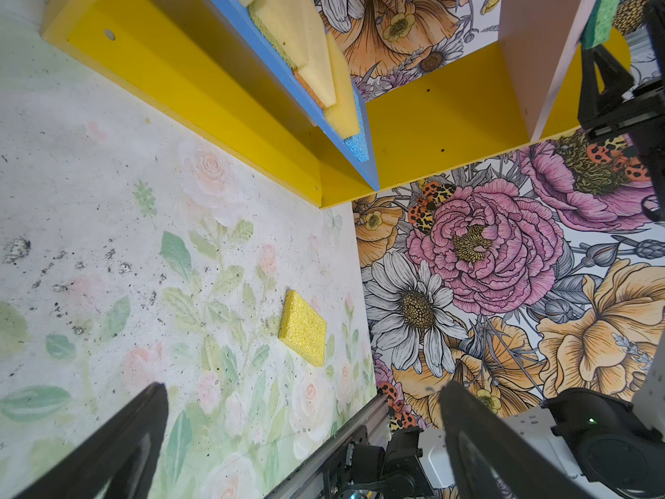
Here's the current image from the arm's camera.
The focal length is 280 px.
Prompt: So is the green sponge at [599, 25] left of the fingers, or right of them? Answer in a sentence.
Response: To grasp the green sponge at [599, 25], the jaws have to slide right.

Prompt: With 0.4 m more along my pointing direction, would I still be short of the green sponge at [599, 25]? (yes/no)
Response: No

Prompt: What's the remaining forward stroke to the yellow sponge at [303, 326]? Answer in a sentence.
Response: Counting only the direction the gripper points, the yellow sponge at [303, 326] is ahead of the jaw tips by 0.286 m.

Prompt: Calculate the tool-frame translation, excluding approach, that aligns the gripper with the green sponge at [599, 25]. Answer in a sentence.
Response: The in-plane displacement from the gripper axis to the green sponge at [599, 25] amounts to 0.291 m right and 0.140 m up.

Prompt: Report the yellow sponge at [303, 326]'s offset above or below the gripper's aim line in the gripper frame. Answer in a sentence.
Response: The up/down move of the end effector in its own frame that lines it up with the yellow sponge at [303, 326] is 0.232 m down.

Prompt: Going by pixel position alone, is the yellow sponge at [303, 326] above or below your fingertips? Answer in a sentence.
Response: In the shot, the yellow sponge at [303, 326] is above the fingertips.

